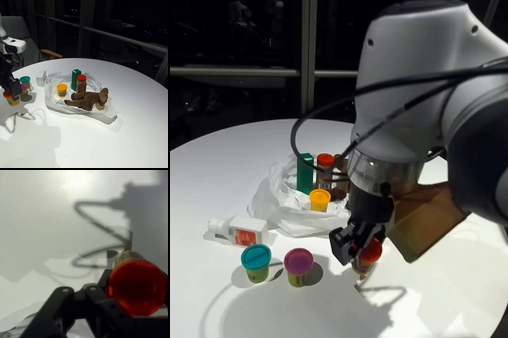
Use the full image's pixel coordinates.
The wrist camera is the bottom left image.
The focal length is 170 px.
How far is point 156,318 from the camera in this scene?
0.092 meters

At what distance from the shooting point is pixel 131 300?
0.137m

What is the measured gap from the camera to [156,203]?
8.42 inches

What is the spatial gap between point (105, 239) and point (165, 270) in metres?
0.102

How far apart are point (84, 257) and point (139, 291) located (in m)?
0.133

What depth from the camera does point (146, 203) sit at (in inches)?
8.49

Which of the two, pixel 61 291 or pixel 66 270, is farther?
pixel 66 270

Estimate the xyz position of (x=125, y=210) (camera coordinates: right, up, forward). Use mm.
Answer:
(55, 58, 223)

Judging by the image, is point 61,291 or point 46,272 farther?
point 46,272

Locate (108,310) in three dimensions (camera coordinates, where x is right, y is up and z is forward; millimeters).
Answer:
(13, -31, 92)

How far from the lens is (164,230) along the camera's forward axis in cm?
22.4

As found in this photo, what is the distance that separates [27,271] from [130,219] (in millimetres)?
179

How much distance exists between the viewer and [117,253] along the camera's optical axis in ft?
0.811

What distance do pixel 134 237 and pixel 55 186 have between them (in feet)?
0.413

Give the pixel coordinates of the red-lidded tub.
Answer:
[135,300]

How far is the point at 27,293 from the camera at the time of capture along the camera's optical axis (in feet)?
0.984

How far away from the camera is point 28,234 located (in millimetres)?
260

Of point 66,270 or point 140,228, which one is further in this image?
point 66,270
